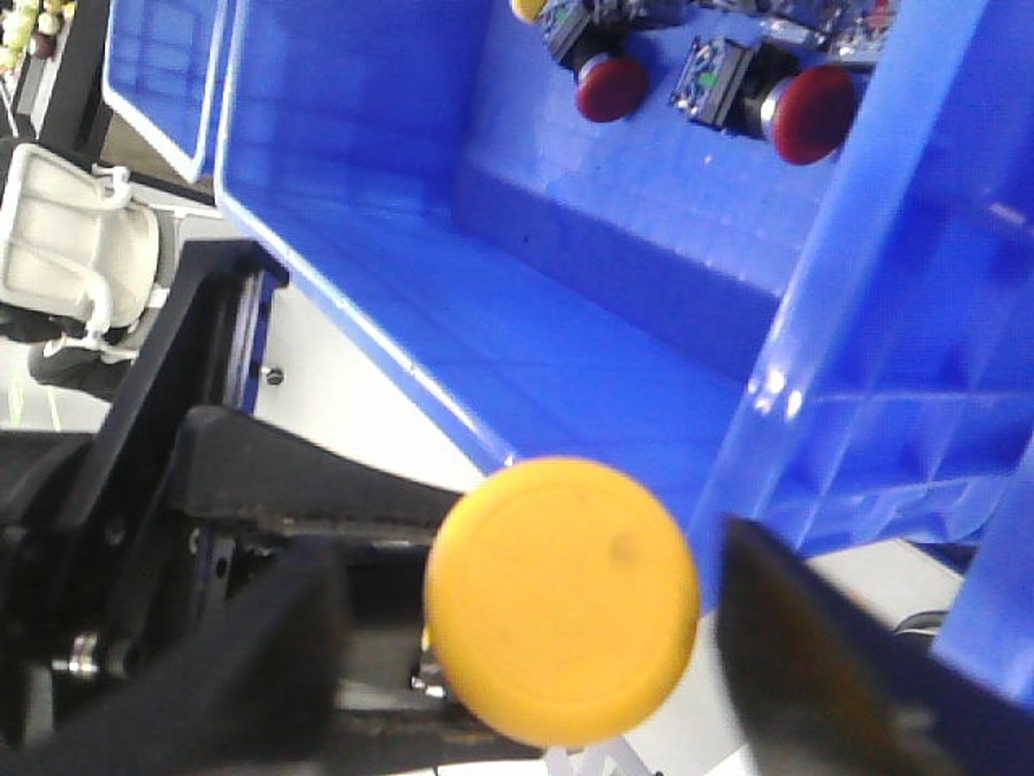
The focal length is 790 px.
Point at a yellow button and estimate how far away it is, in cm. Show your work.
Position in the image: (561, 597)
Opposite edges: (516, 465), (607, 738)
Apparent size = √((607 − 516)² + (738 − 465)²) = 288 px
Physical size ≈ 3.4 cm
Depth = focal length × physical size / apparent size = 790 × 3.4 / 288 = 9.3 cm
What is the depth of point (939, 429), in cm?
20.8
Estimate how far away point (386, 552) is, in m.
0.153
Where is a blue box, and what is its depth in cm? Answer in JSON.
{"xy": [795, 346], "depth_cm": 15.8}
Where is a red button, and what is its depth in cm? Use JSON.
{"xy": [816, 109], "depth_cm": 30.9}
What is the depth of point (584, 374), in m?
0.337
